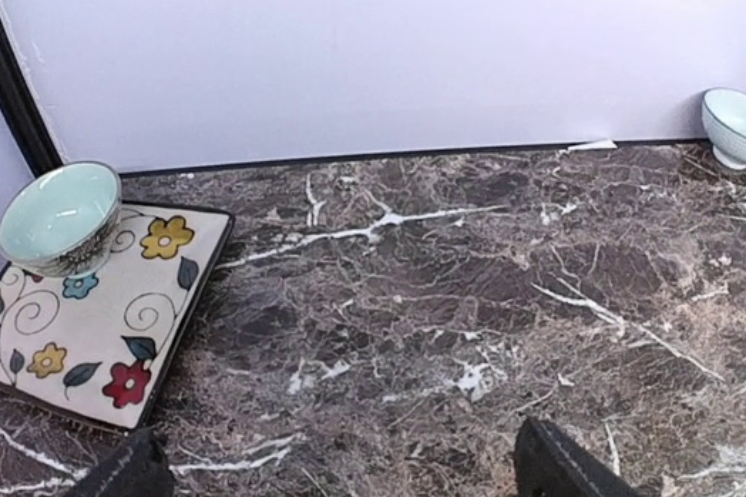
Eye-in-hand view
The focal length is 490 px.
In this image, the flowered square plate near column 90, row 316 sits on the gripper's left.
Moving straight along its axis, the tool tip reaches the level of the flowered square plate near column 90, row 316 after 21.7 cm.
